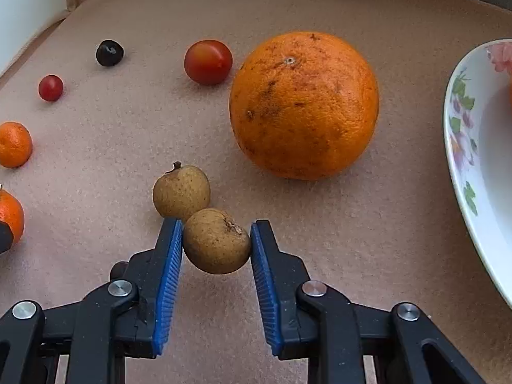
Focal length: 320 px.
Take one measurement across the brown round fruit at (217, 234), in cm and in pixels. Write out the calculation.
Real size: about 2.5 cm
Edge pixels: (217, 208), (217, 274)
Apparent size = 274 - 208 = 66 px
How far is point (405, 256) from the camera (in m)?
0.116
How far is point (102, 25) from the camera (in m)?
0.322
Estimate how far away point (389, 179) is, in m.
0.140
